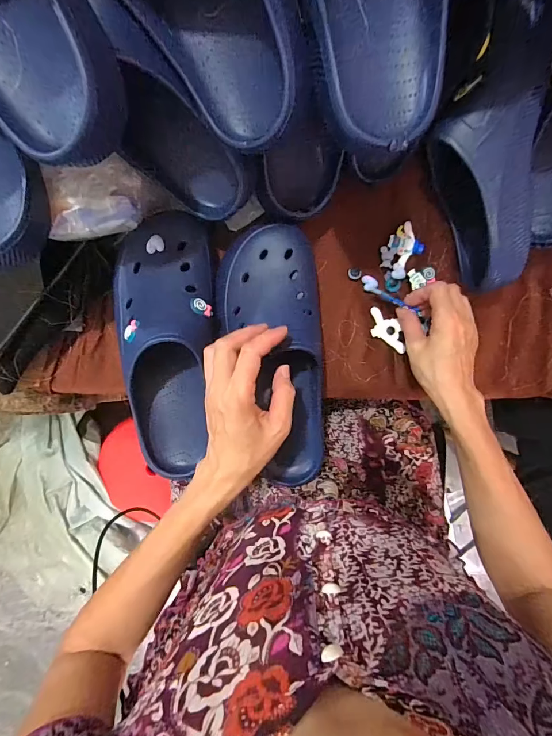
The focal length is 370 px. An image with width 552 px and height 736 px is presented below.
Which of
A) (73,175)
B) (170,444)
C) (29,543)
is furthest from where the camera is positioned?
(29,543)

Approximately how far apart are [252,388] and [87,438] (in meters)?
0.679

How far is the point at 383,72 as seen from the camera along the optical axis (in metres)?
0.283

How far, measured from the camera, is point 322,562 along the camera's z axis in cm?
28.3

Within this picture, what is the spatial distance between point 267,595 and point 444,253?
0.424 meters

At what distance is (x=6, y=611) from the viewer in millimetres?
1159

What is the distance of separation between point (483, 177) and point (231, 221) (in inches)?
10.88

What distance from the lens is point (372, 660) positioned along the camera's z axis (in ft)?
0.692

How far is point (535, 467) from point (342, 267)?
0.483 metres

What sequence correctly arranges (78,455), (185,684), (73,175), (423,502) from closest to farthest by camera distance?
(185,684)
(73,175)
(423,502)
(78,455)

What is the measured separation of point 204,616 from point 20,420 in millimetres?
908

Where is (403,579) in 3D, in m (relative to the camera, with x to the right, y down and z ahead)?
(0.092, 0.152, 0.266)

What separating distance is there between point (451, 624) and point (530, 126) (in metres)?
0.443

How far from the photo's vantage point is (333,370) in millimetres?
458

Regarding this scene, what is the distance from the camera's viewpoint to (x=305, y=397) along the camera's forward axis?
431 mm

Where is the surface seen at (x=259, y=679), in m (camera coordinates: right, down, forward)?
(-0.009, 0.166, 0.197)

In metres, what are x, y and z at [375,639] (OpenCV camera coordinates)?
(0.060, 0.163, 0.223)

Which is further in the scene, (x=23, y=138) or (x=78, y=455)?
(x=78, y=455)

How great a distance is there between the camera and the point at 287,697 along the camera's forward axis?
0.617 feet

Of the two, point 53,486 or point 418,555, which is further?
point 53,486

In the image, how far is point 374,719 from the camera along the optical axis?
17.2cm

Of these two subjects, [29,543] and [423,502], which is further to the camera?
[29,543]

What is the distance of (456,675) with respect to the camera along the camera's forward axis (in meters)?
0.203
